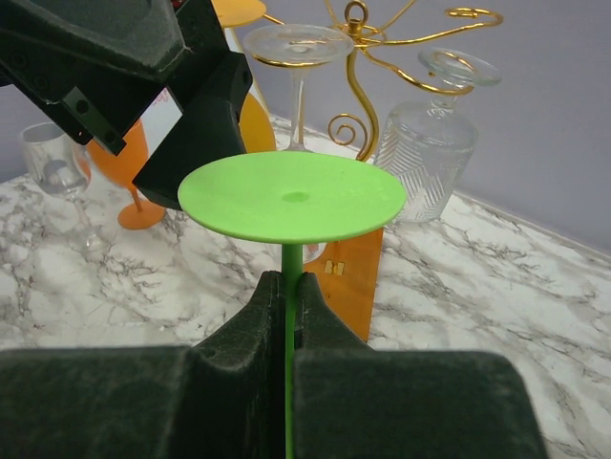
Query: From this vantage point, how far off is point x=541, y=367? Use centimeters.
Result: Depth: 44.6 cm.
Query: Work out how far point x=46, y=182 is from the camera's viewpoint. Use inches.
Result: Maybe 19.1 in.
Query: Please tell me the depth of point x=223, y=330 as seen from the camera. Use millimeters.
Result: It's about 88 mm away.
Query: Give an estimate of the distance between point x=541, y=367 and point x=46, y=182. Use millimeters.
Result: It's about 667 mm.
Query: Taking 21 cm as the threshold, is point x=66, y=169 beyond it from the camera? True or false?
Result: true
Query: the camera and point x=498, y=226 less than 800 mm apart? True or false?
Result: true
